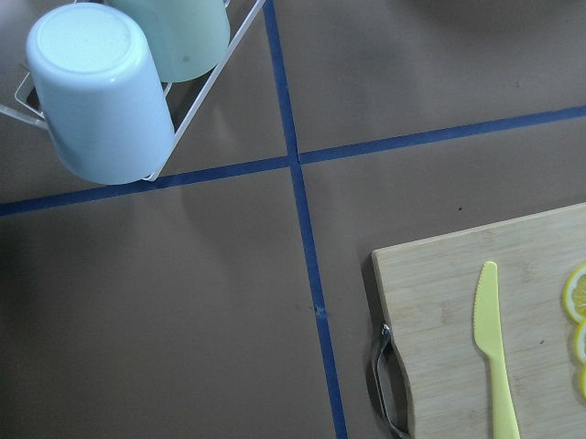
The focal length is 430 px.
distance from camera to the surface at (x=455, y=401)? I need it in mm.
362 millimetres.
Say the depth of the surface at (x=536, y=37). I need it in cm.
37.9 centimetres.
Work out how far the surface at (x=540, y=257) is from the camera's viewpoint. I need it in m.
0.364 metres.
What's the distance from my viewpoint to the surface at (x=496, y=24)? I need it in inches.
14.9 inches.
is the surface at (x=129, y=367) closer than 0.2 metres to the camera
No.
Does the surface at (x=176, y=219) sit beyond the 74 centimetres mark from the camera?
No.
